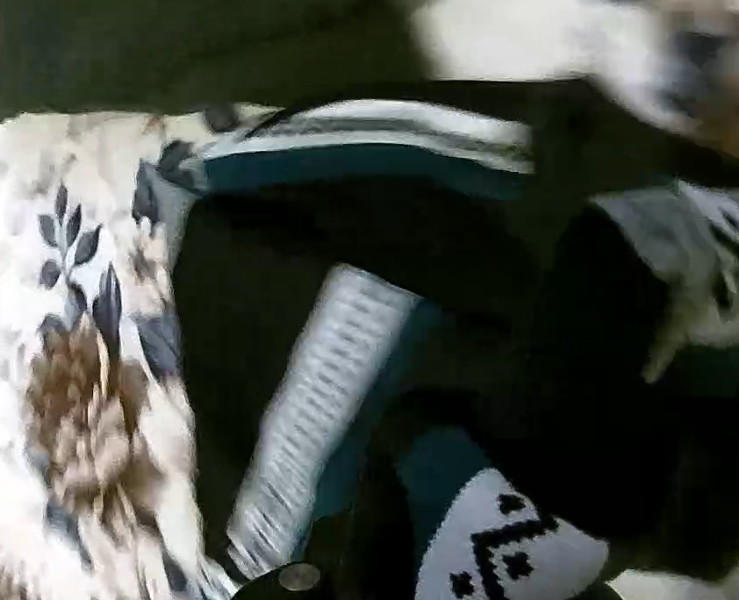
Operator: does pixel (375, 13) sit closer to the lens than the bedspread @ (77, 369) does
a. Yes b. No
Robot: a
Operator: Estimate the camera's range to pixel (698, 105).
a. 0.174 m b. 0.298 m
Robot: a
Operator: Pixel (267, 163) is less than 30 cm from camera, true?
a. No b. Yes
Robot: b
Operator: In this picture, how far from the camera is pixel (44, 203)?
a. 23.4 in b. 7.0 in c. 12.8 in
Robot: c
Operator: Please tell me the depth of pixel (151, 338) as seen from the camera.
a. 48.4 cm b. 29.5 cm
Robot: b
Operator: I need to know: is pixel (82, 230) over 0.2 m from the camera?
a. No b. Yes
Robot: b
